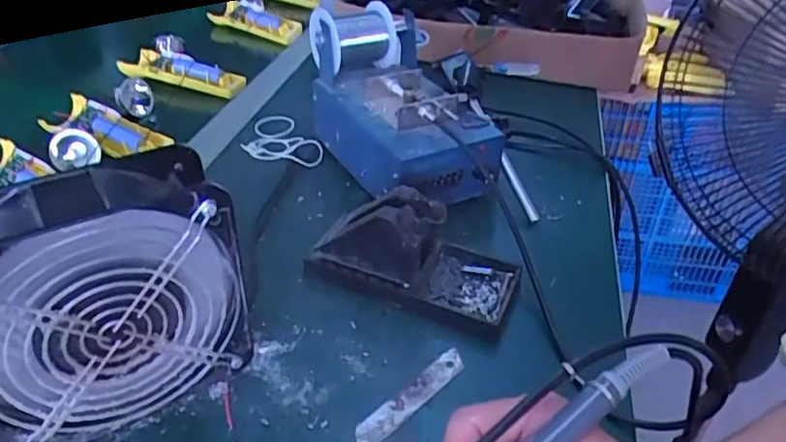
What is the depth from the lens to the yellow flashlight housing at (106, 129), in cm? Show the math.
Edge pixels: (37, 120), (175, 142)
Real size across the view ≈ 14.4 cm
Apparent size = √((175 − 37)² + (142 − 120)²) = 140 px
Focal length ≈ 610 px
Distance from the camera = focal length × real size ÷ apparent size = 610 × 14.4 ÷ 140 = 62.7 cm
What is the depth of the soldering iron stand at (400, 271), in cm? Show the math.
Edge pixels: (331, 226), (517, 292)
Real size across the view ≈ 15.2 cm
Apparent size = √((517 − 331)² + (292 − 226)²) = 197 px
Distance from the camera = focal length × real size ÷ apparent size = 610 × 15.2 ÷ 197 = 47.1 cm
